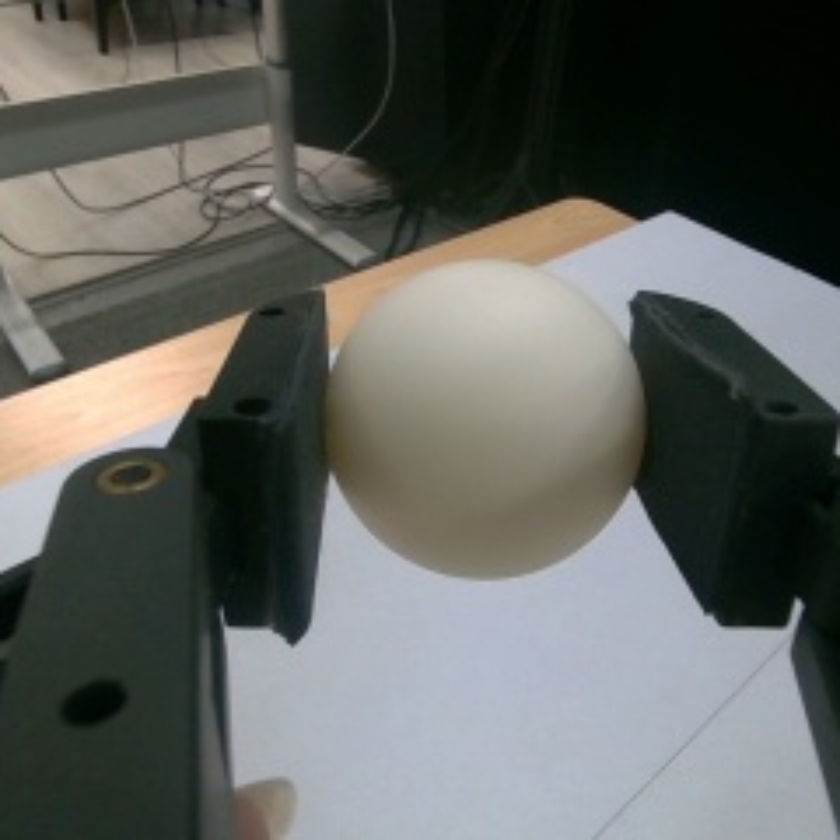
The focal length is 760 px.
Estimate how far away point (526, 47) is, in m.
1.724
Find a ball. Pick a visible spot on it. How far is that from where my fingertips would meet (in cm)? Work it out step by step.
Where the fingertips would meet: pixel (463, 387), depth ≈ 10.8 cm
Ball: pixel (484, 414), depth ≈ 9.8 cm
Ahead = object depth − fingertip depth = 9.8 − 10.8 = -1.0 cm
Right of the fingertips ≈ 0.2 cm
Down from the fingertips ≈ 0.4 cm
Straight-line distance = √(ahead² + right² + down²) = √((-1.0)² + 0.2² + 0.4²) = 1.1 cm
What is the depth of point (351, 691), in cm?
30.5
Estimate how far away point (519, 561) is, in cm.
10.4
